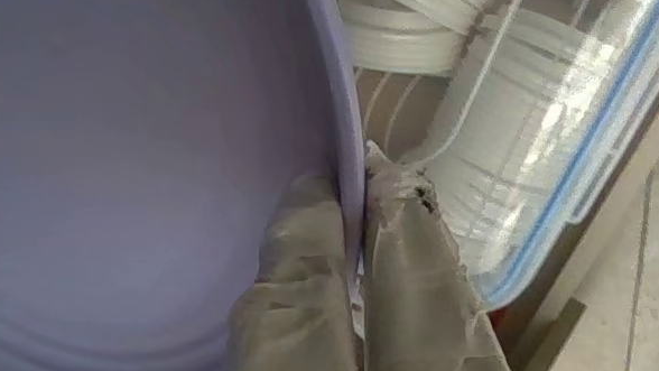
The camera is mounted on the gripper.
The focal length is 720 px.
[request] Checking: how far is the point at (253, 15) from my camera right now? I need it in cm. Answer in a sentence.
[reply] Its depth is about 15.0cm.
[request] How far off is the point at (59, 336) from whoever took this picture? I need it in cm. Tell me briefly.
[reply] Depth: 21.1cm.
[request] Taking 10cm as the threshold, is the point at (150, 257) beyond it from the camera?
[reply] yes
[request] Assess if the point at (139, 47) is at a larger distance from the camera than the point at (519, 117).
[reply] no
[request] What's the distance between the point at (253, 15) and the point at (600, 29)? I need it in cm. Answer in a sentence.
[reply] I get 24.6cm.
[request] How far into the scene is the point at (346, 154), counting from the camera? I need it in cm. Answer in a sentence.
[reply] I'd estimate 13.0cm.
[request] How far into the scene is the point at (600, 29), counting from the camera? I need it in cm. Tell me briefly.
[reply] About 34.9cm.
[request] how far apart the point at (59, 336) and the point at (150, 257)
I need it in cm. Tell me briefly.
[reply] About 4.0cm, straight-line.
